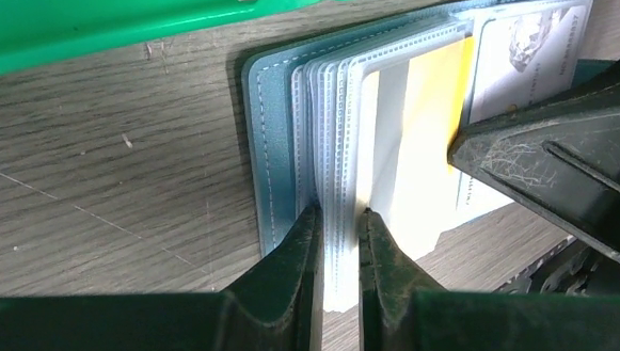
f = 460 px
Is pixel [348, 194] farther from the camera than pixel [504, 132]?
No.

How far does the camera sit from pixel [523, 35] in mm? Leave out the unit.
165

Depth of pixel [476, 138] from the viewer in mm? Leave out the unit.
160

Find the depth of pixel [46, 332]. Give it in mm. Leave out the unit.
34

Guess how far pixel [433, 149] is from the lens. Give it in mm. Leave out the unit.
158

